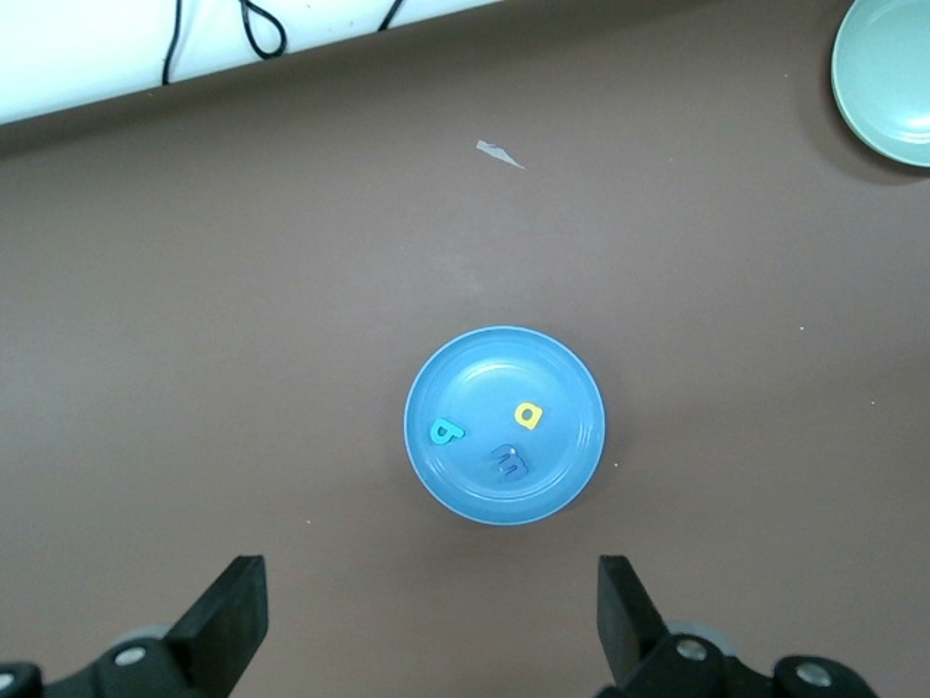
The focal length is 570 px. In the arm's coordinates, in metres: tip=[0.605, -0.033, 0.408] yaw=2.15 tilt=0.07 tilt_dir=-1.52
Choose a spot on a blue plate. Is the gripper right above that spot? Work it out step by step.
Blue plate: pixel (504, 406)
Where the gripper would land: (485, 394)
Error right in the picture: about 0.020 m
Error up in the picture: about -0.012 m
Picture right, in the arm's axes = (cos(yaw), sin(yaw)) = (cos(2.15), sin(2.15)) = (-0.547, 0.837)
Picture up, in the arm's axes = (-sin(yaw), cos(yaw)) = (-0.837, -0.547)
Move = error right * picture right + error up * picture up = 0.020 * (-0.547, 0.837) + (-0.012) * (-0.837, -0.547) = (-0.001, 0.023) m
Target = tip + move = (0.605, -0.033) + (-0.001, 0.023) = (0.604, -0.010) m
Distance to move = sqrt((-0.001)^2 + 0.023^2) = 0.023 m
Lined up (within 0.02 m)? 0.023 >= 0.02, so no
